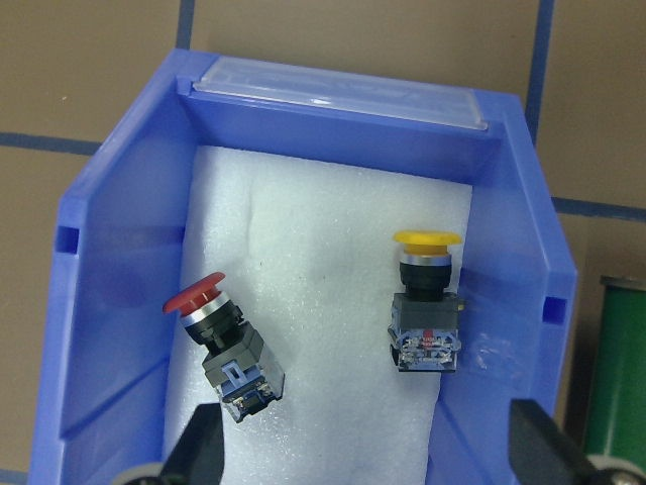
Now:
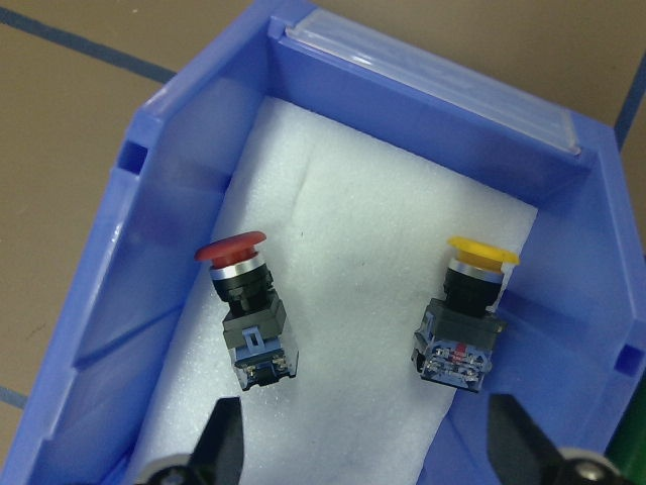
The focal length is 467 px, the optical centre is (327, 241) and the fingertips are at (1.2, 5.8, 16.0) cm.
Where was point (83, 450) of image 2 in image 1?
out of view
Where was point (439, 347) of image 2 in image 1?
[408, 337]
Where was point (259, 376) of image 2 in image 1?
[249, 406]
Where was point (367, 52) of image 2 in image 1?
[274, 86]
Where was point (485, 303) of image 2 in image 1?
[441, 286]
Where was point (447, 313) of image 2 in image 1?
[407, 304]
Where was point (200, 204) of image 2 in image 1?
[158, 261]
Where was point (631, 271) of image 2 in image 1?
[541, 229]
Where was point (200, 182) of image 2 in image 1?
[151, 241]
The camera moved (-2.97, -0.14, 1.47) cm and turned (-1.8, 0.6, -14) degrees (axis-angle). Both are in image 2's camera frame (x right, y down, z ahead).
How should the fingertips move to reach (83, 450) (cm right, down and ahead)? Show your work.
Match in image 1: out of view, so can't triangulate
Depth ≈ 21.4 cm
Right of the camera = (x - centre x) × depth / focal length = (83 - 327) × 21.4 / 467 = -11.2 cm
Down from the camera = (y - centre y) × depth / focal length = (450 - 241) × 21.4 / 467 = 9.6 cm
From the fingertips = (right, down, depth) - fingertips = (-11.2, 9.6, 21.4) - (1.2, 5.8, 16.0) = (-12.4, 3.8, 5.4) cm
Would closing now pinch that exact spot? no
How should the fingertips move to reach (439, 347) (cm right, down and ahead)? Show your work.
Match in image 1: (408, 337)
Lens distortion: small
Corrected for the turn = (408, 337) rotated by (1.8, -0.6, 14) degrees = (379, 338)
Shift in x = 379 - 439 = -60 px
Pixels from centre = 379 - 327 = 52 px
Depth = (focal length × move right - pixels from centre × move ahead) / shift = (467 × (-2.97) - 52 × 1.47) / (-60) = (-1386.99 - 76.44) / (-60) = -1463.43 / (-60) = 24.4 cm
Right of the camera = (x - centre x) × depth / focal length = (439 - 327) × 24.4 / 467 = 5.9 cm
Down from the camera = (y - centre y) × depth / focal length = (347 - 241) × 24.4 / 467 = 5.5 cm
From the fingertips = (right, down, depth) - fingertips = (5.9, 5.5, 24.4) - (1.2, 5.8, 16.0) = (4.7, -0.3, 8.4) cm
Would closing now pinch that exact spot? no
